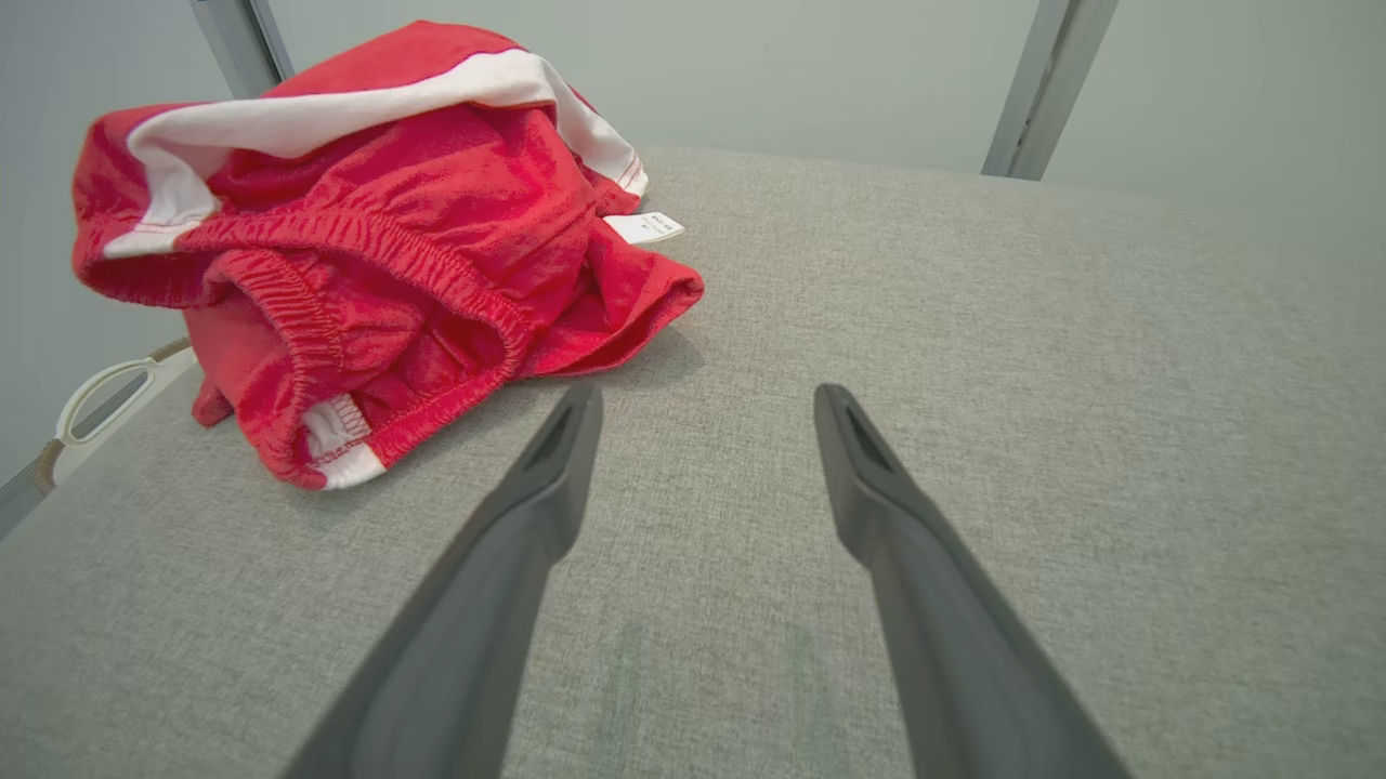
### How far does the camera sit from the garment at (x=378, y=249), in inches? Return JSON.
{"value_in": 6.8}

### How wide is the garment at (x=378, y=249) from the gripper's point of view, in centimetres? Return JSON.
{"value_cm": 14.1}

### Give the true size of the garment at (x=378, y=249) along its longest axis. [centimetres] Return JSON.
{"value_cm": 21.6}

